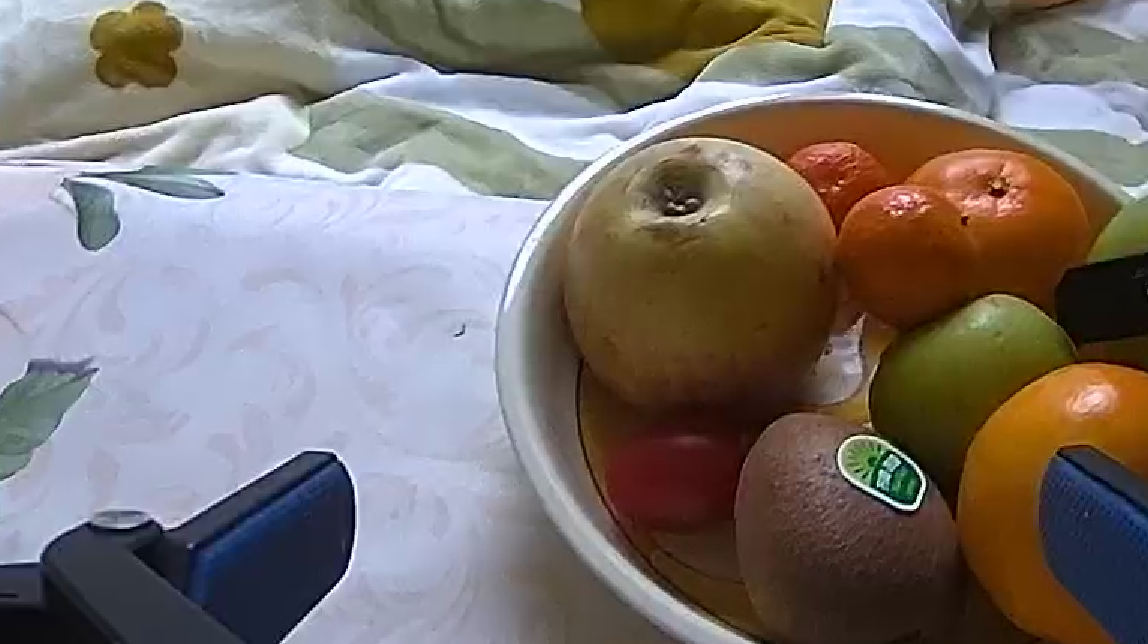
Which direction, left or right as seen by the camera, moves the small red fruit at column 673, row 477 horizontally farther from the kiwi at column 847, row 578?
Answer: left
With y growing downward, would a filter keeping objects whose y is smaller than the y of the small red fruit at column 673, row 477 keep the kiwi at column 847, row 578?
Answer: no
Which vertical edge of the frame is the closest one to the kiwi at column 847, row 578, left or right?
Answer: right
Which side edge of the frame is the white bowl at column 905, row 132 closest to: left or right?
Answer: right
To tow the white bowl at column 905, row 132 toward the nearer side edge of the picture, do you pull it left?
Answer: no
